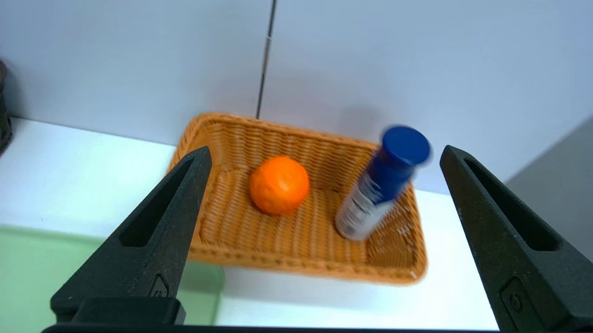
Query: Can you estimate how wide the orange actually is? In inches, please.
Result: 3.0 inches
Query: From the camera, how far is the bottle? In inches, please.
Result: 12.1 inches
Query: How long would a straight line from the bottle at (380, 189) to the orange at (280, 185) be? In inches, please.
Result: 4.6 inches
